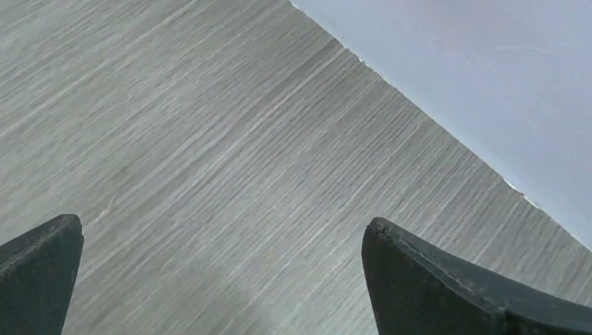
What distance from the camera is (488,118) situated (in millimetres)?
305

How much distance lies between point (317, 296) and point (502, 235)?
0.371 feet

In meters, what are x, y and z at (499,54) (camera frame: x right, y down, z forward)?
(0.111, -0.063, 0.286)

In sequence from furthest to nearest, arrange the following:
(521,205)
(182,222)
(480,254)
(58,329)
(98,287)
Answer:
(521,205), (480,254), (182,222), (98,287), (58,329)

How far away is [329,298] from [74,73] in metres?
0.19

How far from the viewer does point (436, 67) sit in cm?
30.8

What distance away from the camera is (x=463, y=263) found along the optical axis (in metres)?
0.11

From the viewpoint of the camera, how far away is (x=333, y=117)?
0.956 ft

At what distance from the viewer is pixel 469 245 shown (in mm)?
276

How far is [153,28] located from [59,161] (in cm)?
10.2

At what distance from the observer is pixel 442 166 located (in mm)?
294

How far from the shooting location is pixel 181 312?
0.734 feet

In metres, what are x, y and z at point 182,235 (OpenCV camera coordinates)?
(-0.058, 0.034, 0.239)

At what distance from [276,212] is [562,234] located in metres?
0.16

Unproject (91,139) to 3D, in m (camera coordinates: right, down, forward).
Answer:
(-0.110, -0.015, 0.249)

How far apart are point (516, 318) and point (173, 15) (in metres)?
0.27

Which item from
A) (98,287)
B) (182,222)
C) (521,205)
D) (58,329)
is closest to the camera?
(58,329)

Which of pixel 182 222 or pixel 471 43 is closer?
pixel 182 222

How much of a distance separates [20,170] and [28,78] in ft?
0.19

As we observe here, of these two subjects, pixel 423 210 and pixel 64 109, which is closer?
pixel 64 109

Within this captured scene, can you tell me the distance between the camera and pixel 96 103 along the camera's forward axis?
259 millimetres

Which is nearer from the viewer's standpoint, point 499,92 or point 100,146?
point 100,146

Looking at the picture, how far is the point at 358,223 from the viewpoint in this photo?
0.27 m
